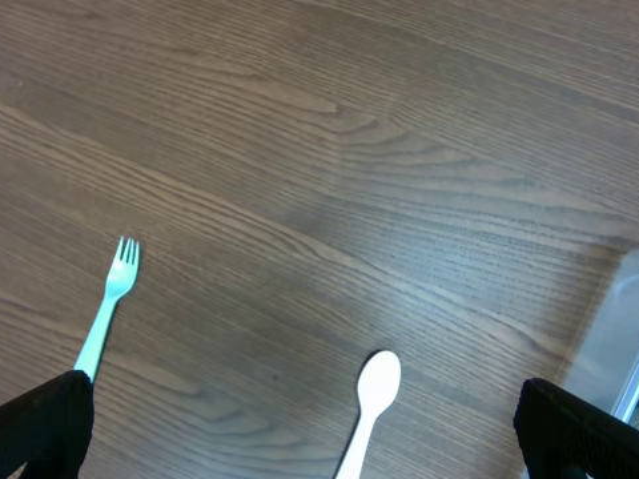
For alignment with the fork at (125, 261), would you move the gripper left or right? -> Left.
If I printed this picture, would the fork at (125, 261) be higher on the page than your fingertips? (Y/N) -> Y.
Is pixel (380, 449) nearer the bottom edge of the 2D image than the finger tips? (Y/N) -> Y.
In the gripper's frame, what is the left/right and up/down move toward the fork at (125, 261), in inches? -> Left by 6.5 inches, down by 4.6 inches.
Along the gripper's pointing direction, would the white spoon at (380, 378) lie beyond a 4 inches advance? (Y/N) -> Y.
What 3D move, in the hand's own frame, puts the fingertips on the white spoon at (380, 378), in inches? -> Right by 2.3 inches, down by 7.5 inches, forward by 8.0 inches.
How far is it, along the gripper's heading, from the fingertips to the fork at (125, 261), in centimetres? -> 27.0 centimetres.
